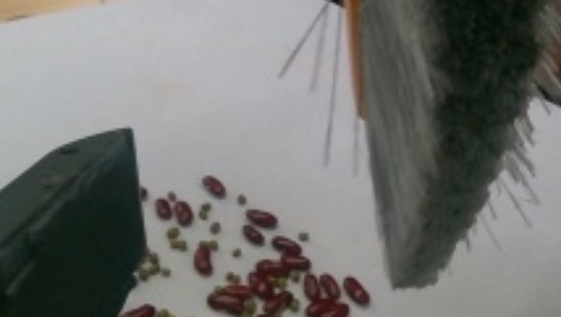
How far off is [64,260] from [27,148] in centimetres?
27.6

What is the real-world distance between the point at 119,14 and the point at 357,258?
30.5 cm

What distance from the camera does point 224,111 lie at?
385 millimetres

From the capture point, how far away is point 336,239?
0.990 ft

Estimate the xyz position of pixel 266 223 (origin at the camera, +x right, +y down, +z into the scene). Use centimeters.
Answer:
(-0.7, 3.4, 30.1)

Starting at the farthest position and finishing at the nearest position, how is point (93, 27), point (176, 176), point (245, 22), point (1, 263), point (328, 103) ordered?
point (245, 22)
point (93, 27)
point (328, 103)
point (176, 176)
point (1, 263)

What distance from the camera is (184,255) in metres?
0.28

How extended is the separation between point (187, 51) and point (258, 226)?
0.20m

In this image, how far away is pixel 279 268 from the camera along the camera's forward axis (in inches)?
10.86

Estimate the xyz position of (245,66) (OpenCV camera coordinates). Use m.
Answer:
(-0.026, -0.070, 0.439)

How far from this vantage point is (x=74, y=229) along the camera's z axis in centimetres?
7.8

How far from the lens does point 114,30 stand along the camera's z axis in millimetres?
455

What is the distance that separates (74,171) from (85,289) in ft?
0.05

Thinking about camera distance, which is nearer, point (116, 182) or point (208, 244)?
point (116, 182)

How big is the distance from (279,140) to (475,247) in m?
0.14

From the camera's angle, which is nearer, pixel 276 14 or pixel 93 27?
pixel 93 27

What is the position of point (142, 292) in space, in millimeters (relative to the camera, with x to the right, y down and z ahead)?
(-59, 59, 259)

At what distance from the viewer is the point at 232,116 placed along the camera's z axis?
1.250 feet

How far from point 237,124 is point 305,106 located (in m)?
0.06

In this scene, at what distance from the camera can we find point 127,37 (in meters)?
0.45

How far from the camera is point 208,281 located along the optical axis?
26.9 cm

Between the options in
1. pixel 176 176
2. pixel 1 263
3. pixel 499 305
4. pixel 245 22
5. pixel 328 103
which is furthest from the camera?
pixel 245 22

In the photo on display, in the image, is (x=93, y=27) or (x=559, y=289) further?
(x=93, y=27)
